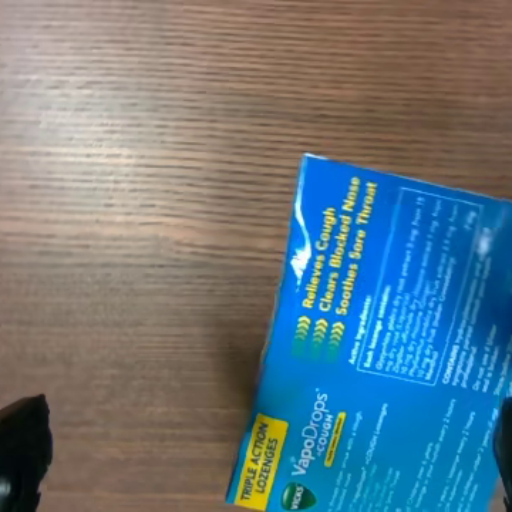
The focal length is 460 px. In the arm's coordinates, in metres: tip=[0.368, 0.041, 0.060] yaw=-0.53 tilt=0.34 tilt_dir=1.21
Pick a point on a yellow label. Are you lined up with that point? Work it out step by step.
Yellow label: at (269, 428)
Going straight down, the gripper lands at: (281, 357)
Error right in the picture ≈ -0.004 m
Error up in the picture ≈ -0.023 m
Picture right, in the arm's axes = (cos(yaw), sin(yaw)) = (cos(-0.53), sin(-0.53)) = (0.863, -0.506)
Picture up, in the arm's axes = (-sin(yaw), cos(yaw)) = (0.506, 0.863)
Move = error right × picture right + error up × picture up = -0.004 × (0.863, -0.506) + (-0.023) × (0.506, 0.863) = (-0.015, -0.018) m
Target = tip + move = (0.368, 0.041) + (-0.015, -0.018) = (0.353, 0.023) m
Length of the move = √((-0.015)² + (-0.018)²) = 0.023 m
Lined up (within 0.02 m)? 0.023 ≥ 0.02, so no
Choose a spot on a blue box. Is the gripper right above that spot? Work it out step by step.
Blue box: at (427, 263)
Going straight down, the gripper lands at: (281, 357)
Error right in the picture ≈ 0.041 m
Error up in the picture ≈ 0.027 m
Picture right, in the arm's axes = (cos(yaw), sin(yaw)) = (cos(-0.53), sin(-0.53)) = (0.863, -0.506)
Picture up, in the arm's axes = (-sin(yaw), cos(yaw)) = (0.506, 0.863)
Move = error right × picture right + error up × picture up = 0.041 × (0.863, -0.506) + 0.027 × (0.506, 0.863) = (0.049, 0.003) m
Target = tip + move = (0.368, 0.041) + (0.049, 0.003) = (0.417, 0.044) m
Length of the move = √(0.049² + 0.003²) = 0.049 m
Lined up (within 0.02 m)? 0.049 ≥ 0.02, so no
